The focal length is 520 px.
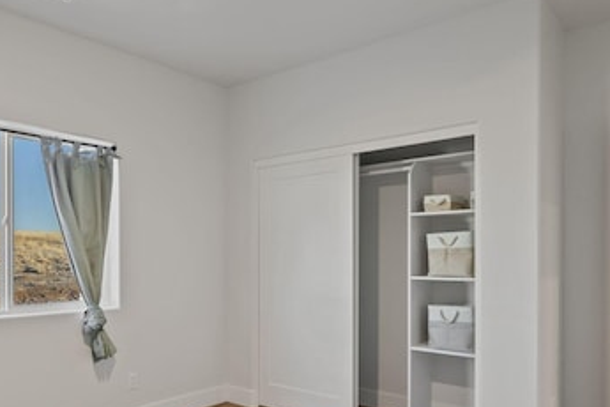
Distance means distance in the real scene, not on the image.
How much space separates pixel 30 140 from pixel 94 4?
0.97m

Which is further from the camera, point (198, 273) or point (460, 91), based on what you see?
point (198, 273)

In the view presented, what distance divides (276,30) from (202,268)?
1.98m

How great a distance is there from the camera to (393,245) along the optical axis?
446cm

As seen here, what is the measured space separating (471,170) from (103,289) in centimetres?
286

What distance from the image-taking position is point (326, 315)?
4085 mm

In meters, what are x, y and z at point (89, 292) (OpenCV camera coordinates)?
(-1.51, 0.62, 3.44)

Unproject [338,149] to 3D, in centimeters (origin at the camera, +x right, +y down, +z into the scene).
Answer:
(23, -39, 412)

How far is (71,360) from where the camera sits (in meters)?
3.34

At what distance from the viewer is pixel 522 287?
323 cm

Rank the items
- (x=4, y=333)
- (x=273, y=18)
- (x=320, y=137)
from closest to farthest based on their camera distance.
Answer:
(x=4, y=333) → (x=273, y=18) → (x=320, y=137)

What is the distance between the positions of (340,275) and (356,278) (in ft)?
0.41

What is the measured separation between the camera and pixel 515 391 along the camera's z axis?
318 centimetres

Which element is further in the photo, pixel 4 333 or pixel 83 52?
pixel 83 52

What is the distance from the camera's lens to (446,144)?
4.06 metres

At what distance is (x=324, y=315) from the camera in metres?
4.09

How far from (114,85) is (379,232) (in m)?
2.42

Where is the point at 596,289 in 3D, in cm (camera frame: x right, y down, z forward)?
(189, 59, 363)

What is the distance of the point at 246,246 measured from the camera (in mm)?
4550

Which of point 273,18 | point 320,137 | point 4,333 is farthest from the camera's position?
point 320,137

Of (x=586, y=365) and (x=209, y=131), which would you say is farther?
(x=209, y=131)

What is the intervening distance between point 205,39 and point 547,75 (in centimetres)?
222

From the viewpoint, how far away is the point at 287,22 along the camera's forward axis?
3.62 meters
